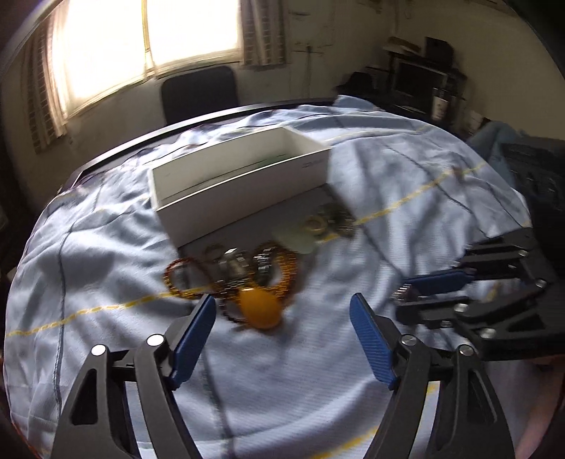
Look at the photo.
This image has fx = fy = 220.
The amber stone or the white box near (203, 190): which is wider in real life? white box
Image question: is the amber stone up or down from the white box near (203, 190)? down
